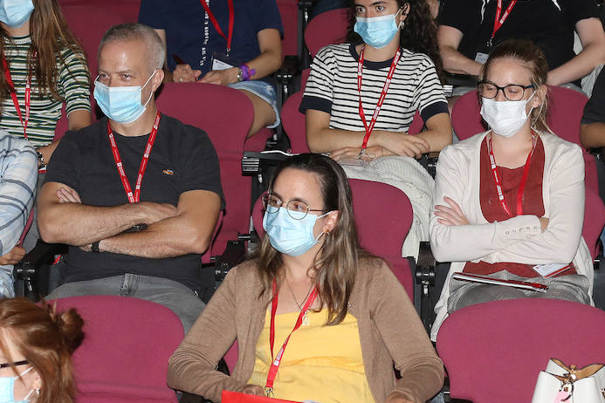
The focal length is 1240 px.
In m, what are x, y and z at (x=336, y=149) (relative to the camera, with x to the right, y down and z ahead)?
(0.13, -0.20, 4.68)

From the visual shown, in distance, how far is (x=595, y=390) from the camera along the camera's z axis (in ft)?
10.2

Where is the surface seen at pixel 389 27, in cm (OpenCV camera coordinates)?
(34, -67, 478)

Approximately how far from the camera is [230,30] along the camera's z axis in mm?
5470

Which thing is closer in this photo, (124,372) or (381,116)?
(124,372)

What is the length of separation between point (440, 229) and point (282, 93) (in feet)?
5.14

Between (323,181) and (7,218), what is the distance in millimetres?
1213

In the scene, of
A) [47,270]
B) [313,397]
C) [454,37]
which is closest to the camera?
[313,397]

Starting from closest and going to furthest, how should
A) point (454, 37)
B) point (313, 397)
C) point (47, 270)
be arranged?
point (313, 397)
point (47, 270)
point (454, 37)

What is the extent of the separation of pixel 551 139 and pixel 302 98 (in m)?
1.13

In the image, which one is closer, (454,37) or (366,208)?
(366,208)

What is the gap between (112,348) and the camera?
356 centimetres

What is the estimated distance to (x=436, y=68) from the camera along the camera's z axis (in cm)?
494

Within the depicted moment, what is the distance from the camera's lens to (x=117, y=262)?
4.06m

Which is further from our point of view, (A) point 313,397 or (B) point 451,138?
(B) point 451,138

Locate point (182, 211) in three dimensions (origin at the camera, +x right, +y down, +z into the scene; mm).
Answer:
(-396, 33, 4094)

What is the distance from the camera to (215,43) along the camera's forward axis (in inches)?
215

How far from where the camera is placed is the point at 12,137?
4407 mm

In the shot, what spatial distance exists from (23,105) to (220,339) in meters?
1.71

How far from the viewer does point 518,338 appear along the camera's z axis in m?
3.46

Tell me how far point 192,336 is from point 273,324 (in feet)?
0.76

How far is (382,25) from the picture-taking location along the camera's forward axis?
478 centimetres

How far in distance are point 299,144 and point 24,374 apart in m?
2.23
